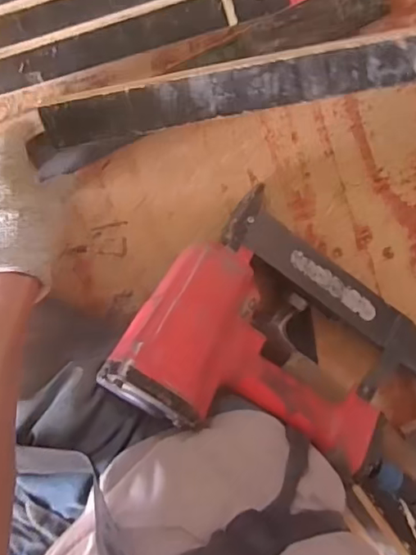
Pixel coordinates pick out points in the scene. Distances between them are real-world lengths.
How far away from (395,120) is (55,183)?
1.157ft

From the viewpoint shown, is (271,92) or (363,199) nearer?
(271,92)

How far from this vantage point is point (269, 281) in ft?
1.889

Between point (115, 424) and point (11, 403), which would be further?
point (115, 424)

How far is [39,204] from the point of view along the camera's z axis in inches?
18.22

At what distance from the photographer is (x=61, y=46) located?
0.490 meters

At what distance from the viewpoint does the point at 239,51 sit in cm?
49.7

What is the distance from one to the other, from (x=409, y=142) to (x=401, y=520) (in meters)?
0.422

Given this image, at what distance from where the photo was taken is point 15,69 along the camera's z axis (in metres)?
0.488

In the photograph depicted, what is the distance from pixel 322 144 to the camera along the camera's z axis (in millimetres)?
552

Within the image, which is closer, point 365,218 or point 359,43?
point 359,43

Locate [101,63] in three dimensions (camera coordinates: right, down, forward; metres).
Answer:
(-0.103, -0.206, 0.506)

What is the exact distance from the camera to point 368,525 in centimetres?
64.1

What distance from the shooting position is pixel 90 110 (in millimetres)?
477

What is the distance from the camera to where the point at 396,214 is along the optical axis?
1.891 feet

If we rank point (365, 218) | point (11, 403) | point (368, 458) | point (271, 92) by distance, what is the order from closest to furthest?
point (11, 403)
point (271, 92)
point (368, 458)
point (365, 218)

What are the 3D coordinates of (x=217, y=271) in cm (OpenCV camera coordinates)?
(0.8, -0.7, 48.9)

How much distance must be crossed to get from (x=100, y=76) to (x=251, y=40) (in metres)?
0.150

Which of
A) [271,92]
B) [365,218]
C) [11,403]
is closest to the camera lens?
[11,403]

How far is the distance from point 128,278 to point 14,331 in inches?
6.68

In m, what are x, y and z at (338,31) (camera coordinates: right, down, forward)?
(0.123, -0.232, 0.496)

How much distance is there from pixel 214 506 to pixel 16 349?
191 mm

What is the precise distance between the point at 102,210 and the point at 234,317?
176 millimetres
